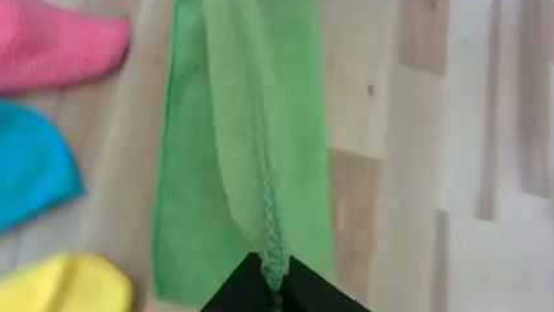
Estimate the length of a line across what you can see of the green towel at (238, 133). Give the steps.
Actual span ≈ 10.6 cm
Edge pixels: (164, 133), (325, 133)
Apparent span = 325 − 164 = 161 px
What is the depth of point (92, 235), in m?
0.241
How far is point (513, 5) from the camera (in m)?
0.329
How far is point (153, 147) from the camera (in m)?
0.257
